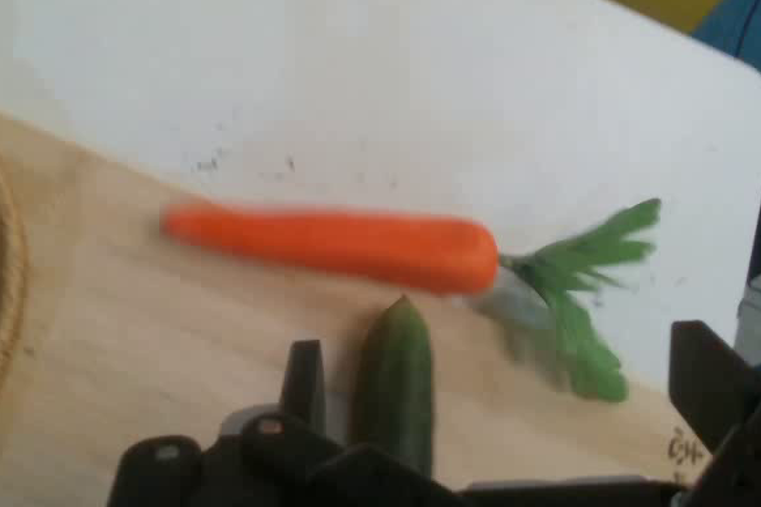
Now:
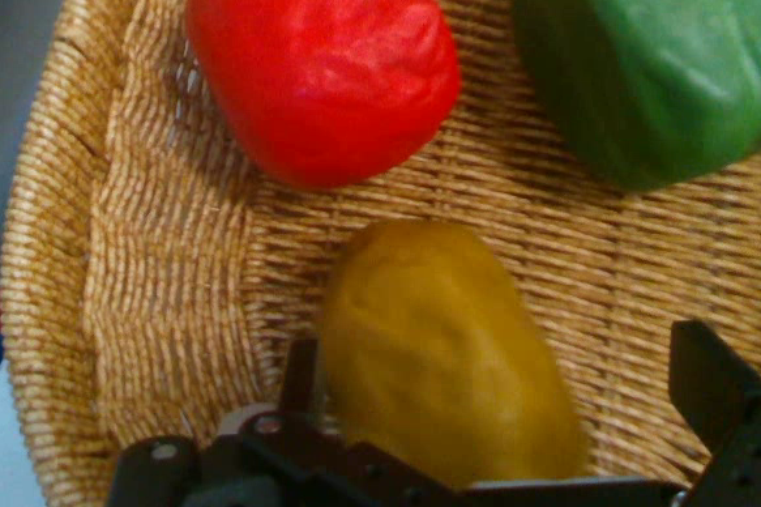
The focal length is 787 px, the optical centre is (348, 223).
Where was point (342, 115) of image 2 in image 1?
out of view
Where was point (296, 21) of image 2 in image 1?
out of view
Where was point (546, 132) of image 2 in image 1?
out of view
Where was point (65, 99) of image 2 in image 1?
out of view
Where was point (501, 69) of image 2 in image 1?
out of view
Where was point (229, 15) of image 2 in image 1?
out of view
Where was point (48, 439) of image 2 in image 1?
out of view
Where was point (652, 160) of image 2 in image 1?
out of view
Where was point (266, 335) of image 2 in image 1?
out of view
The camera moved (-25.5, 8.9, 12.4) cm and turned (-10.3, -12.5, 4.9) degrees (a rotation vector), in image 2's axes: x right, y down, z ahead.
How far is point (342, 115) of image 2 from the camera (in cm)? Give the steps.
Same point in image 1: out of view, so can't triangulate
Estimated depth ≈ 20.6 cm
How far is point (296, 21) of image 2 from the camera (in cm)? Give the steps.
Same point in image 1: out of view, so can't triangulate
Estimated depth ≈ 20.1 cm
